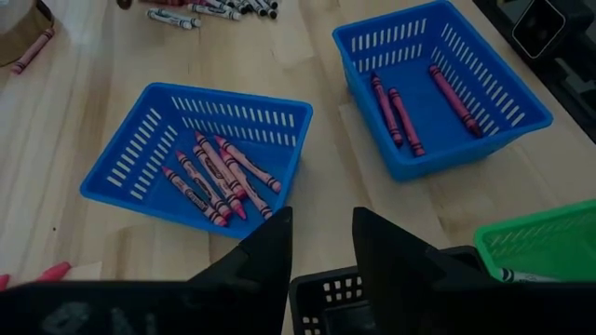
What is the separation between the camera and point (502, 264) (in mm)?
212

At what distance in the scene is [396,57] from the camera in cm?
30.7

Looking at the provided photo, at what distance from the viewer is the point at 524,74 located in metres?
0.29

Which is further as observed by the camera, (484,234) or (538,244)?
(538,244)

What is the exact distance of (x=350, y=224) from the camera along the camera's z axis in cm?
24.3

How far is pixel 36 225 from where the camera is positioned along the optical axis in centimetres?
27.6

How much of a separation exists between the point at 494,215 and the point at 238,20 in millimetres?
359

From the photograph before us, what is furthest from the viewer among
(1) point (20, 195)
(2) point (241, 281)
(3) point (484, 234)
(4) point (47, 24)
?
(4) point (47, 24)

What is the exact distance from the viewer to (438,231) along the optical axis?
232 millimetres

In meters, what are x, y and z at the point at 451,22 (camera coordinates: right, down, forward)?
(0.137, -0.134, 0.271)

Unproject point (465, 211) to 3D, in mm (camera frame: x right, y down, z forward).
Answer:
(131, 33, 237)

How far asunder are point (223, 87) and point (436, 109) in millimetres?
222

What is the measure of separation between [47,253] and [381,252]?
307mm

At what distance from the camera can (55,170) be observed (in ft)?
1.00

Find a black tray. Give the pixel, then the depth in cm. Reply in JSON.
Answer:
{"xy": [340, 298], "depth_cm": 20.1}

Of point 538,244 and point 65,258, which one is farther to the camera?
point 65,258

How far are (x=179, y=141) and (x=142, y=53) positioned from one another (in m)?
0.17

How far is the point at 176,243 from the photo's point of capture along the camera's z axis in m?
0.25
